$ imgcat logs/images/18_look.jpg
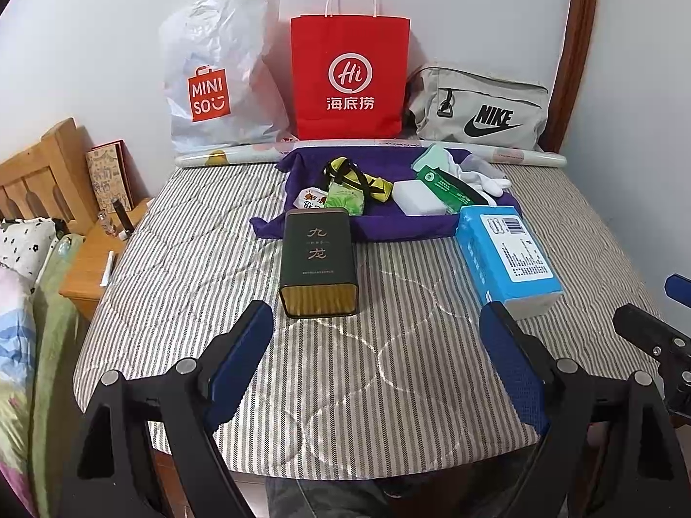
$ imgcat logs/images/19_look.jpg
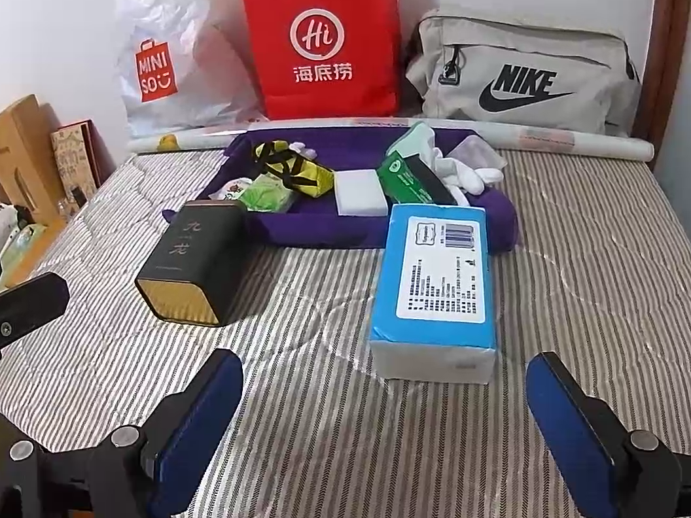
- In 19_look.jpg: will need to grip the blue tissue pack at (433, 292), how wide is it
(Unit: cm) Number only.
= 9
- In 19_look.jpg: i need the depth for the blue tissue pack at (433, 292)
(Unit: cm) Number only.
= 30
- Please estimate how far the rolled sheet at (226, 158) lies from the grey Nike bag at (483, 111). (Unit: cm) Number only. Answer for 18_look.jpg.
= 54
